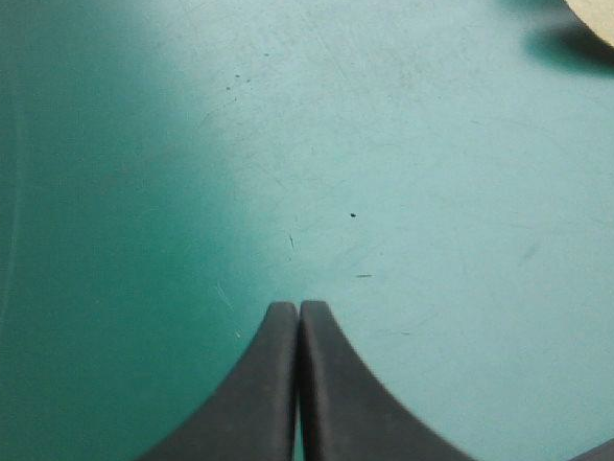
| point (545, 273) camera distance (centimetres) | 30.4 |
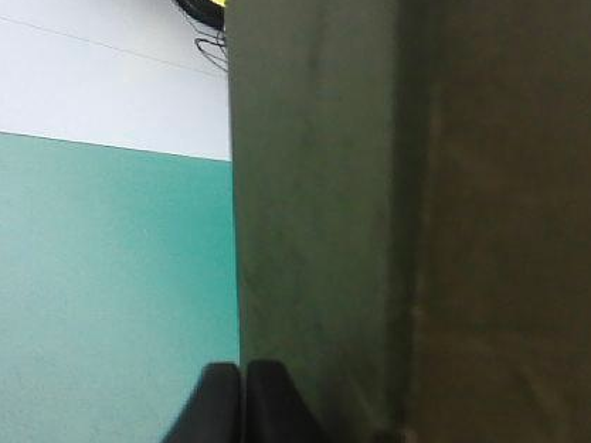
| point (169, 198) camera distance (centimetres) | 80.3 |
